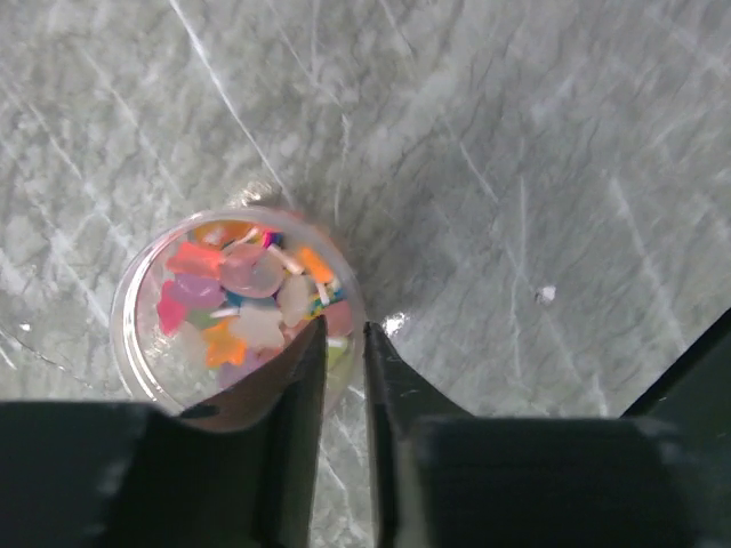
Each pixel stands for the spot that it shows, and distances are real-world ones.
Question: What's the distance between pixel (607, 314) and pixel (488, 17)? Round it. Use a full sentence.
Answer: As the crow flies, pixel (607, 314) to pixel (488, 17) is 14 centimeters.

Question: What's the distance between pixel (305, 377) and pixel (215, 343)? Round it. Use a full sentence.
Answer: As the crow flies, pixel (305, 377) to pixel (215, 343) is 9 centimeters.

Question: What's the distance between pixel (260, 422) and pixel (673, 394)? Round it. Use a full sentence.
Answer: As the crow flies, pixel (260, 422) to pixel (673, 394) is 23 centimeters.

Question: Please report the distance between the lens and pixel (260, 422). Round it. Use a full sentence.
Answer: Pixel (260, 422) sits 7 centimeters from the camera.

